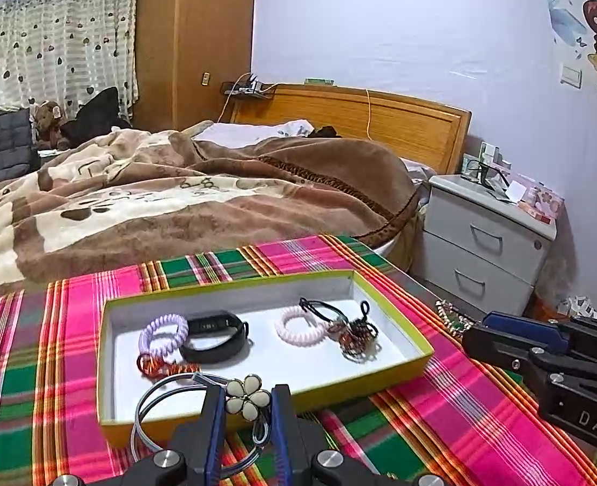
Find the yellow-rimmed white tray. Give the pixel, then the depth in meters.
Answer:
[384, 374], 0.251 meters

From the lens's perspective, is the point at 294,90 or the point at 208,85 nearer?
the point at 294,90

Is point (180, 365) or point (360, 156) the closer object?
point (180, 365)

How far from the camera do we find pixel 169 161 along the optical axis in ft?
3.884

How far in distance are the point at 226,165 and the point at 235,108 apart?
3.717ft

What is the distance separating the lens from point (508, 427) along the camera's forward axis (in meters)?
0.232

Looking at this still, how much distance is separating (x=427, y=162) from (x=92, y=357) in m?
1.316

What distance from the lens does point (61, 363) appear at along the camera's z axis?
0.230 meters

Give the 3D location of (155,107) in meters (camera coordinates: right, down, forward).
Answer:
(-0.920, -0.965, 1.986)

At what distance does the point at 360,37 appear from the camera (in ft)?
4.721

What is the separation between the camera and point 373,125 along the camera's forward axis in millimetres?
1425

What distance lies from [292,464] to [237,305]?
282 mm

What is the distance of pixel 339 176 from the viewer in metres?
0.997

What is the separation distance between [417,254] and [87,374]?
95.1 cm

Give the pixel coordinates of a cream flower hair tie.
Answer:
(247, 397)

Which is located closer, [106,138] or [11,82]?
[106,138]

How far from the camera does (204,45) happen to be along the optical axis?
1.770m

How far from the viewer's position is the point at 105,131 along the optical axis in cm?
199.4

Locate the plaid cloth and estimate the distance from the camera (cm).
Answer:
[497, 428], 23.2 cm

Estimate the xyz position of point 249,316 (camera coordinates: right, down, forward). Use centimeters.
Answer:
(-5.0, 7.6, 33.4)

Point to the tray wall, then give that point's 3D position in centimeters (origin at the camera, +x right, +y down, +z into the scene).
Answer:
(105, 362), at (-15.6, 9.3, 22.3)
